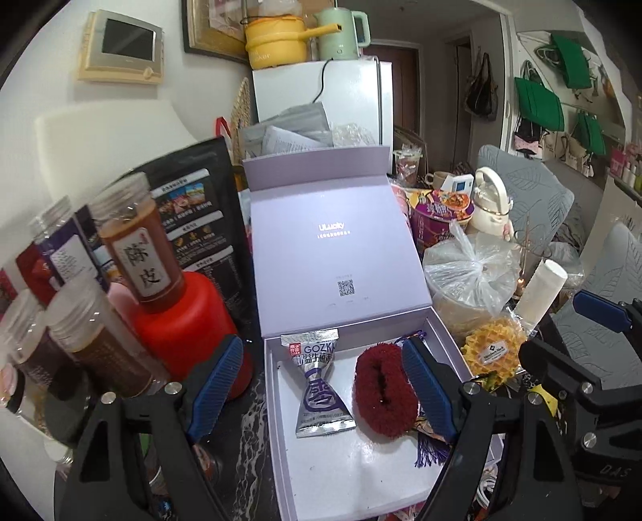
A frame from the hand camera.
**Question:** How far do you reckon pixel <187, 141> is from pixel <396, 258> (cm)? Just the number.
**Answer:** 47.6

**Question:** Is pixel <187, 141> or is pixel <135, 166> the farther one from the camera?
**Answer:** pixel <187, 141>

**Question:** Please tell me the depth of pixel <442, 244> as seen from the camera. (in cm) Just the number.
**Answer:** 32.2

**Question:** For this photo, is pixel <339, 212> or pixel <454, 160> closer to the camera?
**Answer:** pixel <339, 212>

